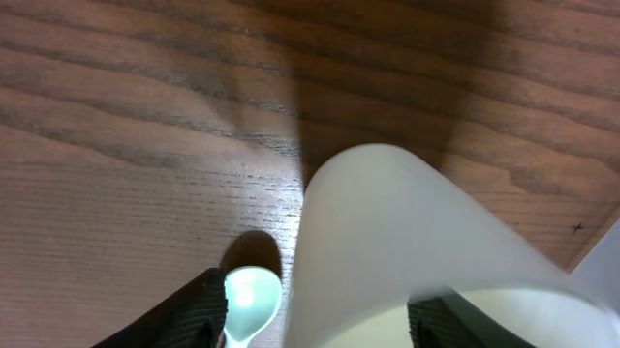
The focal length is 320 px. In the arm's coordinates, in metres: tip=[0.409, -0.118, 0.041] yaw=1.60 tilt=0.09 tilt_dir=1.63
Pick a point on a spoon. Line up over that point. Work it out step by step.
Spoon: pixel (253, 284)
Where the gripper would land: (300, 199)
Offset right in the picture ≈ -0.023 m
Offset up in the picture ≈ -0.039 m
Picture right, in the arm's axes = (cos(yaw), sin(yaw)) = (cos(1.60), sin(1.60)) = (-0.029, 1.000)
Picture up, in the arm's axes = (-sin(yaw), cos(yaw)) = (-1.000, -0.029)
Move = offset right · picture right + offset up · picture up = -0.023 · (-0.029, 1.000) + (-0.039) · (-1.000, -0.029) = (0.040, -0.022) m
Goal = tip + move = (0.409, -0.118) + (0.040, -0.022) = (0.449, -0.140) m
Distance to move = √(0.040² + (-0.022)²) = 0.046 m
Lined up before moving (within 0.02 m)? 0.046 ≥ 0.02, so no
